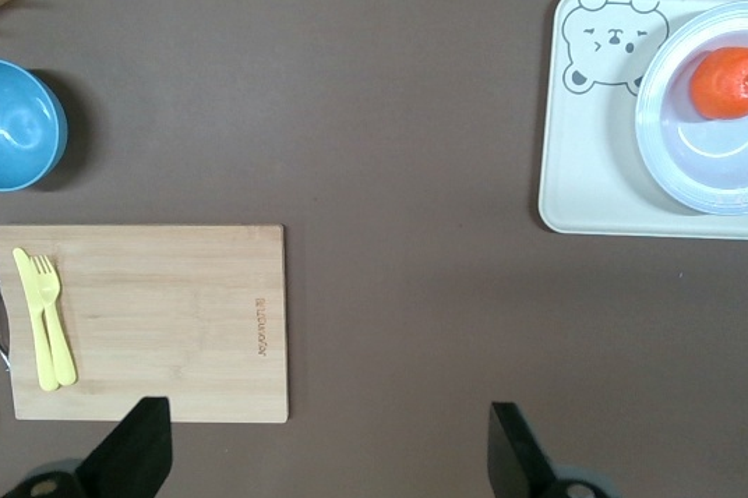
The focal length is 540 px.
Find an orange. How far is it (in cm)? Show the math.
Position in the image: (733, 83)
Endpoints: (734, 48), (734, 117)
Apparent size = 117 - 48 = 69 px
Real size: about 7.0 cm
Depth = focal length * real size / apparent size = 540 * 7.0 / 69 = 54.8 cm
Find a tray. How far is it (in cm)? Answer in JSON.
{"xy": [597, 186], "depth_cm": 60.7}
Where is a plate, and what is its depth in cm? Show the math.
Position in the image: (720, 166)
Endpoints: (720, 6), (720, 214)
Apparent size = 214 - 6 = 208 px
Real size: about 22.5 cm
Depth = focal length * real size / apparent size = 540 * 22.5 / 208 = 58.4 cm
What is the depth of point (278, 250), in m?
0.611
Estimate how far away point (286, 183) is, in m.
0.612
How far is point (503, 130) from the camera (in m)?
0.601
